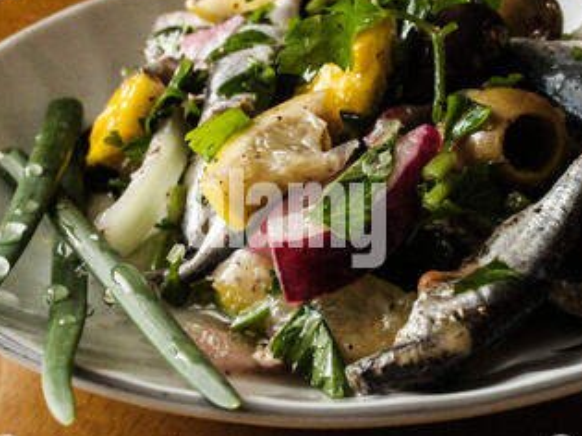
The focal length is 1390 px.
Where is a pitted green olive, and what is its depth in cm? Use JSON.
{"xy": [518, 137], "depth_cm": 29.7}
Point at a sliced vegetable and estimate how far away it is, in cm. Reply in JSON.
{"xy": [63, 309], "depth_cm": 27.8}
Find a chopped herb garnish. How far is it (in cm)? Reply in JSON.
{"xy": [357, 189], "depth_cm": 27.5}
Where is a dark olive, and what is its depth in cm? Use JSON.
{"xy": [459, 52], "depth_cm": 30.0}
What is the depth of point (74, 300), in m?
0.283
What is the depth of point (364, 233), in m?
0.272
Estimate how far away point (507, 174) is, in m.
0.288
